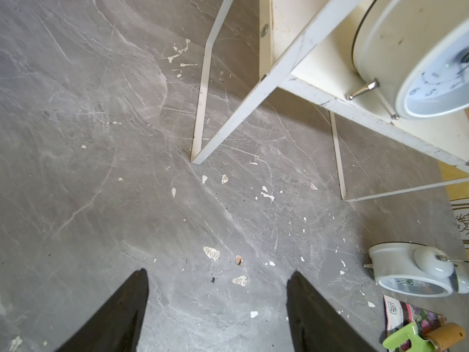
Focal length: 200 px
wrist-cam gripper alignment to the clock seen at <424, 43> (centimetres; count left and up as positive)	(-10.4, 9.7)
